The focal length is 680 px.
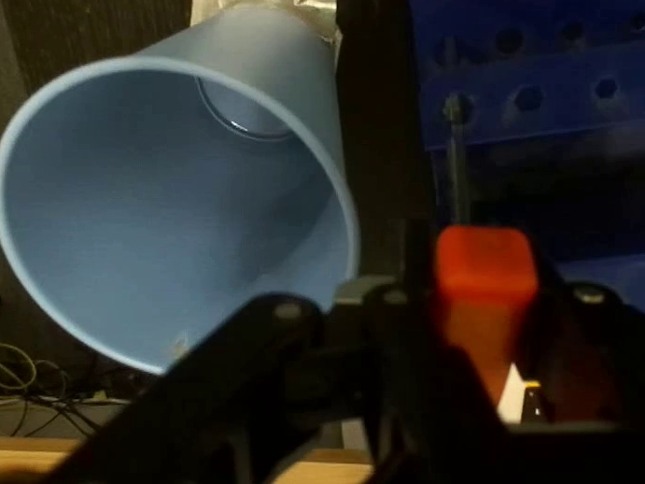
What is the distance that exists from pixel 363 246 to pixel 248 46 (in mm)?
152

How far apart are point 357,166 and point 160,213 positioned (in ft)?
0.35

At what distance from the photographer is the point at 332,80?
9.88 inches

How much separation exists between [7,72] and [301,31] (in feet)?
4.10

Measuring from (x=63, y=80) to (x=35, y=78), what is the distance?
0.16m

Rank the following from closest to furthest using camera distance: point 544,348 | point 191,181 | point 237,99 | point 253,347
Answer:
1. point 253,347
2. point 544,348
3. point 191,181
4. point 237,99

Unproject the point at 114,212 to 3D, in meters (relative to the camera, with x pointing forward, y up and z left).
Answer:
(0.205, 0.009, 0.061)

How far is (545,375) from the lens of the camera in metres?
0.14

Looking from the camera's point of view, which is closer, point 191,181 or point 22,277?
point 22,277

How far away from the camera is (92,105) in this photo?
179 mm

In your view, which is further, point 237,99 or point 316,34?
point 237,99

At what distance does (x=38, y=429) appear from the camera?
1748mm

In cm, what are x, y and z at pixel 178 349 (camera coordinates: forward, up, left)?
(19.5, -3.0, 4.0)

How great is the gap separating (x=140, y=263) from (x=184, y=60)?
7.9 centimetres

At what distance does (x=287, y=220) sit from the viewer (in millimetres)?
240

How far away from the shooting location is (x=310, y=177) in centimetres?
25.5

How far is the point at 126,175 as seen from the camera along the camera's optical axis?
21.2 centimetres

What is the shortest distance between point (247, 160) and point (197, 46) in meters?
0.10

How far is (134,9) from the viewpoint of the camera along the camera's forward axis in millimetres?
275

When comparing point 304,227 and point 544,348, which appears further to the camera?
point 304,227

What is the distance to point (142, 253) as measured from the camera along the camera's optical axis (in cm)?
20.9

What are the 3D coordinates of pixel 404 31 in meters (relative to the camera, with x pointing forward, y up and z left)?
(0.266, 0.082, -0.032)

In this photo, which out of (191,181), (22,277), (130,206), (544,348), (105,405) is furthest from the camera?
(105,405)
